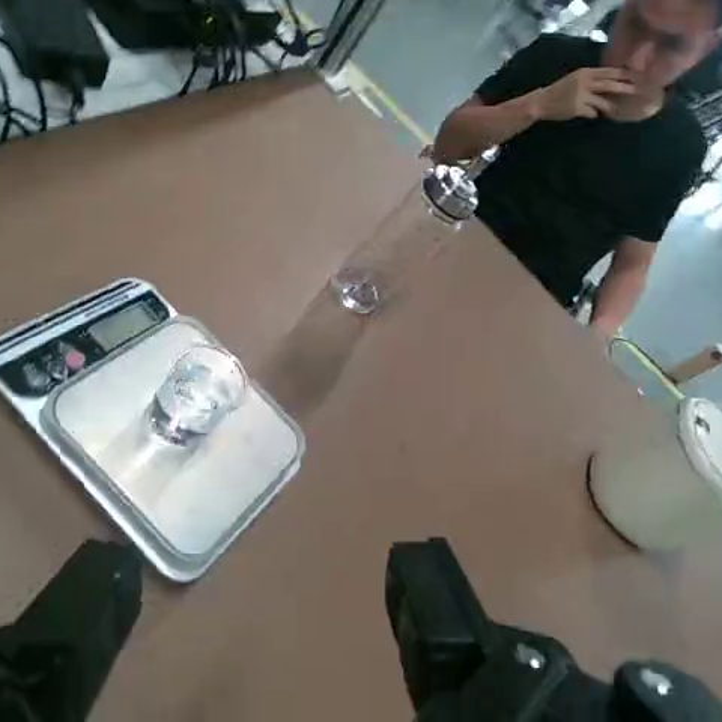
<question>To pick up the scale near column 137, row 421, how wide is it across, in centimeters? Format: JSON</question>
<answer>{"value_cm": 12.5}</answer>
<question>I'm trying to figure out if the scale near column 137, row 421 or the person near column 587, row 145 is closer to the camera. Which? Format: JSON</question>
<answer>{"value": "scale"}</answer>
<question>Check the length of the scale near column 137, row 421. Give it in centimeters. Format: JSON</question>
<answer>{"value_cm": 20.4}</answer>
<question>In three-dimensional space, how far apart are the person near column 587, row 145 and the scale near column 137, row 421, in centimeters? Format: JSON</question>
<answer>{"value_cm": 118.1}</answer>
